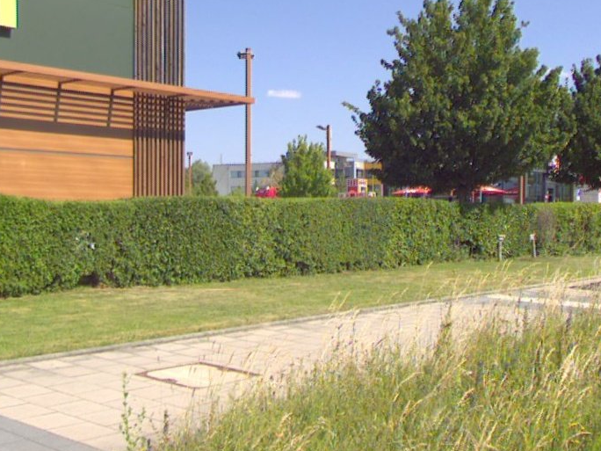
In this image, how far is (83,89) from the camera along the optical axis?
1969 centimetres

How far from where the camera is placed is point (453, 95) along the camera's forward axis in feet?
70.7

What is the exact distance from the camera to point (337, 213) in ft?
55.2

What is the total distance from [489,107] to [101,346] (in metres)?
13.4

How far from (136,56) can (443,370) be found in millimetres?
15588

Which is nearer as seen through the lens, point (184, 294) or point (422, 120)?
point (184, 294)

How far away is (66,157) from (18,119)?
56.6 inches

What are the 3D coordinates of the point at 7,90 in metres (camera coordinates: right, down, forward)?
(-6.24, -2.77, 18.22)

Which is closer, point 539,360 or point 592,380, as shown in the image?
point 539,360

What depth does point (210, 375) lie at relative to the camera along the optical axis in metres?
7.18

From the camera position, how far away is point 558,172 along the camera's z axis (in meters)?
30.2

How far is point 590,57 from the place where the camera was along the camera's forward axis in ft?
99.1

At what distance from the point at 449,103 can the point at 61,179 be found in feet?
29.3

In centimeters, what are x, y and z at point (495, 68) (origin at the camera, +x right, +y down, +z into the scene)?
(431, -336, 1986)

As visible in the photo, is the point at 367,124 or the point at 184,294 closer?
the point at 184,294

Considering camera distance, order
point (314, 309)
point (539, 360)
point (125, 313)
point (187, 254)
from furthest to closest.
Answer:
point (187, 254)
point (314, 309)
point (125, 313)
point (539, 360)

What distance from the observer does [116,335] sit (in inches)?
348

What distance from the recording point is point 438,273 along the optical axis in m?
16.6

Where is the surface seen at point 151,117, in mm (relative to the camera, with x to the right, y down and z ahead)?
(-3664, -2533, 21149)

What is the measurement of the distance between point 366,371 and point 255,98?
16517 millimetres

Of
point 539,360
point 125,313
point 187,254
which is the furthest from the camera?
point 187,254

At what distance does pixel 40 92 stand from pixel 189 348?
1199cm

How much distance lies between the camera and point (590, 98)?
28739 millimetres
